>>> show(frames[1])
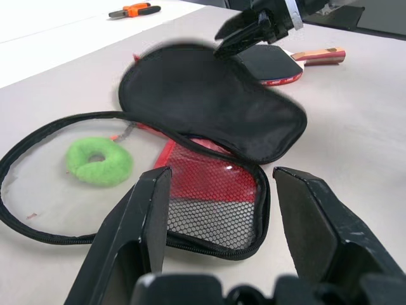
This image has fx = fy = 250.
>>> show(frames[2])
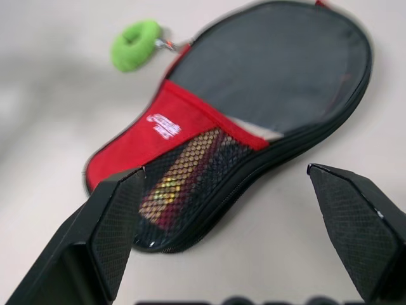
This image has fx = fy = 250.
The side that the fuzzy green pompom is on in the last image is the left.
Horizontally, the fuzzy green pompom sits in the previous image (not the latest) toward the left.
